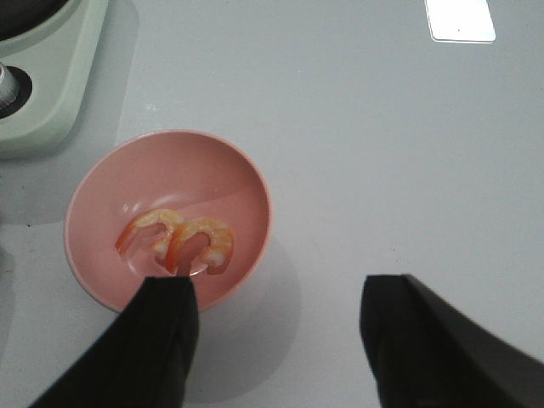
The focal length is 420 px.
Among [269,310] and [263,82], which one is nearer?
[269,310]

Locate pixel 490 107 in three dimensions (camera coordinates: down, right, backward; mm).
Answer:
(-82, 208, -398)

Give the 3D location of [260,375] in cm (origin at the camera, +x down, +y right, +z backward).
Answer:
(12.6, -0.6, -29.3)

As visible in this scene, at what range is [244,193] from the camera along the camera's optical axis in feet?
1.04

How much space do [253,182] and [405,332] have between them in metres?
0.22

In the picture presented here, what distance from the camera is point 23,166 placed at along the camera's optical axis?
14.01 inches

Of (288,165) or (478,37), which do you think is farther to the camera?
(478,37)

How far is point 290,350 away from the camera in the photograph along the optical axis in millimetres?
300

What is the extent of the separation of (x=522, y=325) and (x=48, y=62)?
1.348ft

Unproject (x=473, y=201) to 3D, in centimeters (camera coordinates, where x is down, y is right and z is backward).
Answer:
(0.6, 17.2, -35.5)

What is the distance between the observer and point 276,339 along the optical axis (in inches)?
11.93

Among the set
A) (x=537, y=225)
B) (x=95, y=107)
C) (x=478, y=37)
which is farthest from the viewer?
(x=478, y=37)

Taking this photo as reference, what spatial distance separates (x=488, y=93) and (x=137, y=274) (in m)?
0.36

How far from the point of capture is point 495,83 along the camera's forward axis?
16.16 inches

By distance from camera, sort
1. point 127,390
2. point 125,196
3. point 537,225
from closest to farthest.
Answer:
point 127,390, point 125,196, point 537,225

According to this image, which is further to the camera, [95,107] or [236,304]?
[95,107]

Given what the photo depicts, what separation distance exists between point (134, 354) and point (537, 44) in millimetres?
500

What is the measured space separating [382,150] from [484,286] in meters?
0.14

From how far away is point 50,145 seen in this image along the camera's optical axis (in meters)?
0.33

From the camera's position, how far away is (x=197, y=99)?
39.3cm

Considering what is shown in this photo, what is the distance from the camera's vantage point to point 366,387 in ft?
0.96

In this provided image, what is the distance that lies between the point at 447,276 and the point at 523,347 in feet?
0.23

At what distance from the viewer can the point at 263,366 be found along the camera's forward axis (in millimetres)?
295
